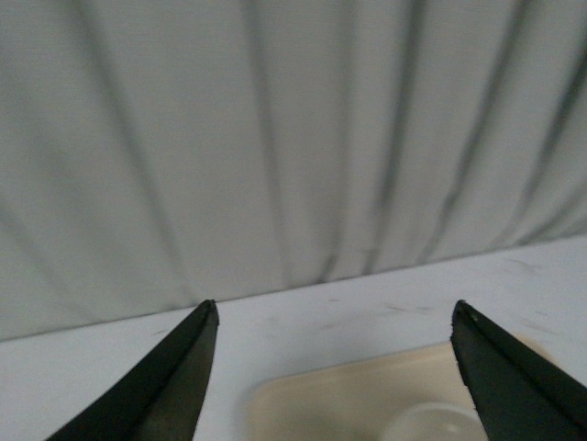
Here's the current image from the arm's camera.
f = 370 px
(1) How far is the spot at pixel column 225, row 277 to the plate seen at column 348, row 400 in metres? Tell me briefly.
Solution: Estimated: 0.179 meters.
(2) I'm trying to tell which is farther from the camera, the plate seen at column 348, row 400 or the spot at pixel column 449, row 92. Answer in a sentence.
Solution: The plate seen at column 348, row 400 lies farther out.
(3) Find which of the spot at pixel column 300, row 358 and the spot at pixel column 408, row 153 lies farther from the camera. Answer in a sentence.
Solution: The spot at pixel column 300, row 358, it's more distant.
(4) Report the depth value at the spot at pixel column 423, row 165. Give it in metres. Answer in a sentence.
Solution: The camera is 0.343 meters from the spot at pixel column 423, row 165.
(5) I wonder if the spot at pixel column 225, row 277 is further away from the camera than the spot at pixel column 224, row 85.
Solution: yes
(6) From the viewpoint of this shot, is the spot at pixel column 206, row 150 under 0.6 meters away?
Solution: yes
